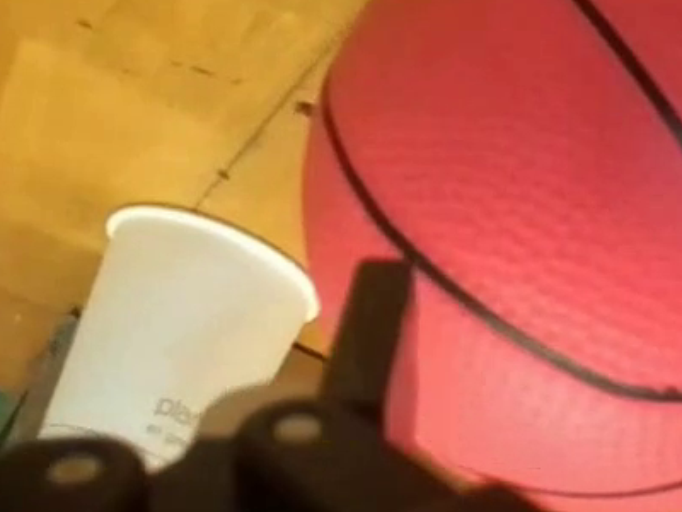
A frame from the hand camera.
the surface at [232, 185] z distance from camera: 44.6 cm
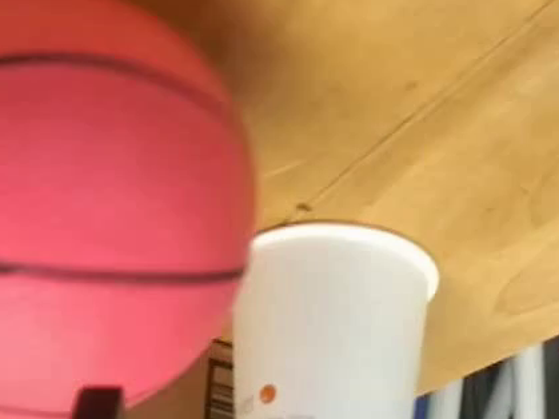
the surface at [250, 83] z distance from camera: 30.8 cm
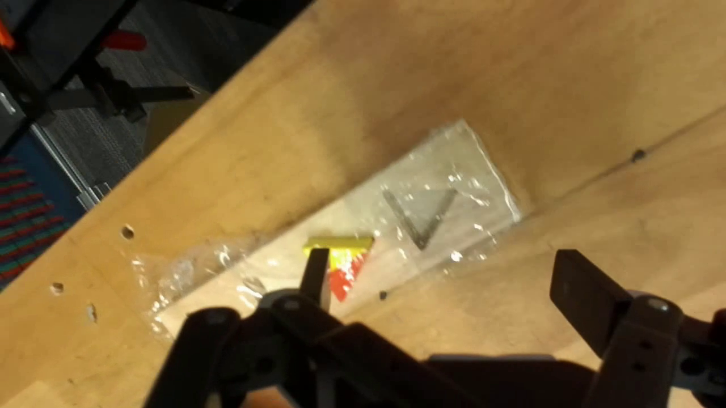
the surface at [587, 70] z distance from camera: 18.3 cm
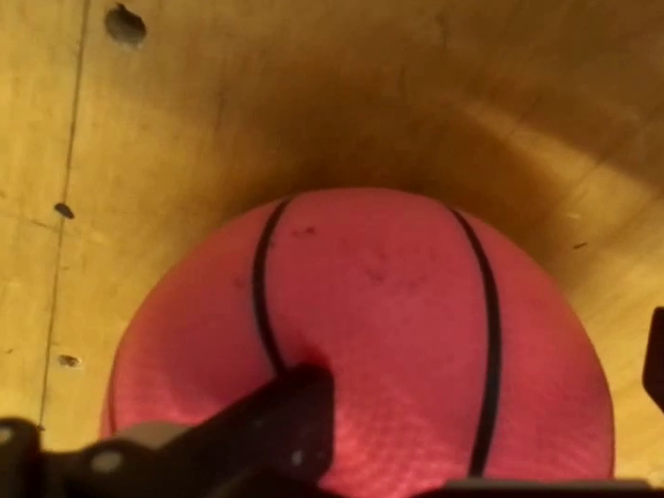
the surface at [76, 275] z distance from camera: 22.5 cm
